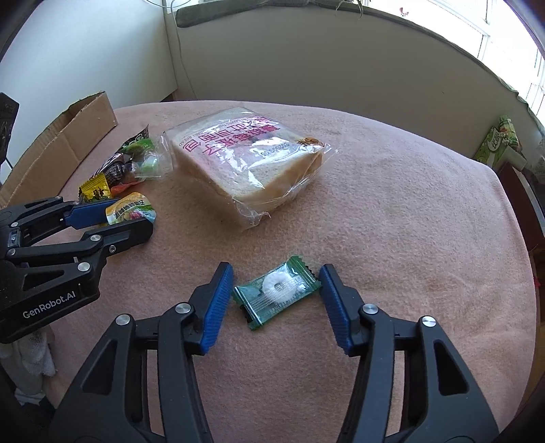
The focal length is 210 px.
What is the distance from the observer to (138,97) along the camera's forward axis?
1.551ft

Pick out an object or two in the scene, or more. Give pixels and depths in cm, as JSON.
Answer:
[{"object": "jelly packet", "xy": [131, 210], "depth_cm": 13.3}, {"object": "green wrapped candy", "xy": [278, 290], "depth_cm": 11.1}]

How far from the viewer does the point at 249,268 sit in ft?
0.413

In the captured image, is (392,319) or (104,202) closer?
(392,319)

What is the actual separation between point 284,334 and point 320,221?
0.078 metres

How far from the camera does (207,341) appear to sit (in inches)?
2.66

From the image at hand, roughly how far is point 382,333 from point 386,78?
65.3 centimetres

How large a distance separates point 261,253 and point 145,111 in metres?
0.296

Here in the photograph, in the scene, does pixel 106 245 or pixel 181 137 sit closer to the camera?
pixel 106 245

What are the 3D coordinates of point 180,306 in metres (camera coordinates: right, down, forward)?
(-0.038, 0.037, 0.075)

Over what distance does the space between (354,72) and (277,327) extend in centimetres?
63.7

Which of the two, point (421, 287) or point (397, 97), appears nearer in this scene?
point (421, 287)

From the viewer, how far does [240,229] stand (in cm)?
14.2

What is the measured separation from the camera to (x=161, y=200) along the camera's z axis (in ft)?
0.515

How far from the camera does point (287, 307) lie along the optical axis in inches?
4.31

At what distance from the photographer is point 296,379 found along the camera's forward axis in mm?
85

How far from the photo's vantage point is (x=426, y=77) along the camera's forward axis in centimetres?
39.4

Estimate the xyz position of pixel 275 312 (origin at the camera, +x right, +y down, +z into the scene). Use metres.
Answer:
(0.001, 0.052, 0.104)
